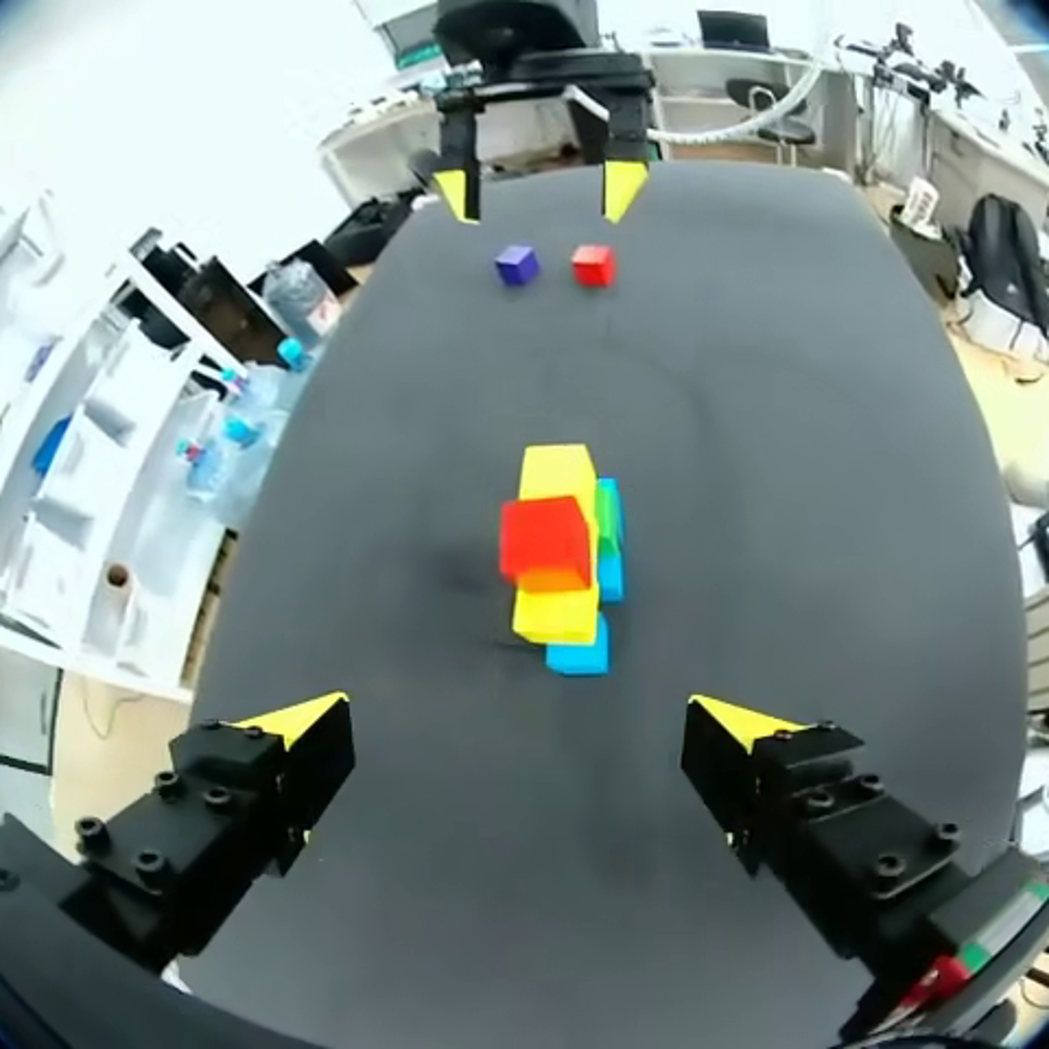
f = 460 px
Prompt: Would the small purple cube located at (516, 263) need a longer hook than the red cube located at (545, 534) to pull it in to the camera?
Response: yes

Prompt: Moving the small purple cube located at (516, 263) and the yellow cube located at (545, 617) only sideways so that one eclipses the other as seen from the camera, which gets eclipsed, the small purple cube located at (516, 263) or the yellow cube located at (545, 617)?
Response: the small purple cube

